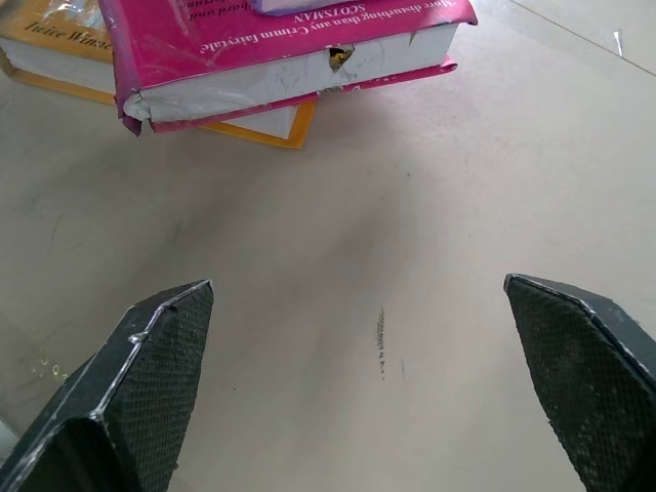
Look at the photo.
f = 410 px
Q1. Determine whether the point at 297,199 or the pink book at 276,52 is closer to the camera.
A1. The pink book at 276,52.

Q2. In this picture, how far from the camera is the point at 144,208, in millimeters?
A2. 190 millimeters.

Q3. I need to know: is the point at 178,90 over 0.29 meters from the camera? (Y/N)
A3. N.

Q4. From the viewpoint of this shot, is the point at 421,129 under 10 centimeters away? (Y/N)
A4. N.

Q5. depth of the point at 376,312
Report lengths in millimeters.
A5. 182 millimeters.

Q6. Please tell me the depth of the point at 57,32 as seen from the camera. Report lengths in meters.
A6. 0.200 meters.

